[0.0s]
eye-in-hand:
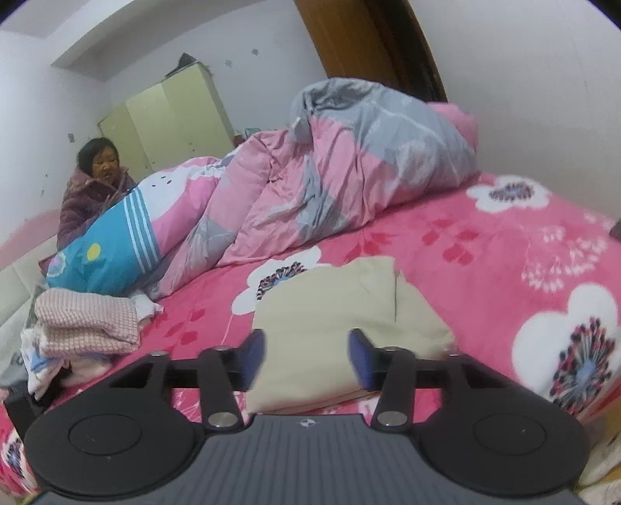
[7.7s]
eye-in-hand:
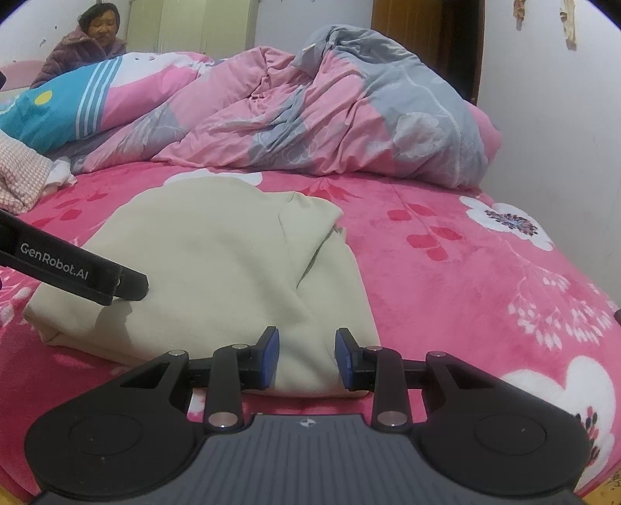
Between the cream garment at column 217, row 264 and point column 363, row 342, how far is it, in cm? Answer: Approximately 10.9 centimeters.
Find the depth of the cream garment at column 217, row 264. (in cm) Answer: Approximately 19.3 centimeters.
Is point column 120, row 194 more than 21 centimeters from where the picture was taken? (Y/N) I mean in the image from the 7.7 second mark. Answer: Y.
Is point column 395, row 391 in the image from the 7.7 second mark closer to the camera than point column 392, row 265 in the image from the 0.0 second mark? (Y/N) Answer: Y.
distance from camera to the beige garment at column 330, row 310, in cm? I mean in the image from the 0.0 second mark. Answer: Approximately 38.5 centimeters.
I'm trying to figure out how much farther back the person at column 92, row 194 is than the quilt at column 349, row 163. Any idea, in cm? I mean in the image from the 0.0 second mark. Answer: Approximately 22.9 centimeters.
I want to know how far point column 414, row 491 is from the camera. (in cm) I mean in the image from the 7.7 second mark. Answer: Approximately 3.6 centimeters.
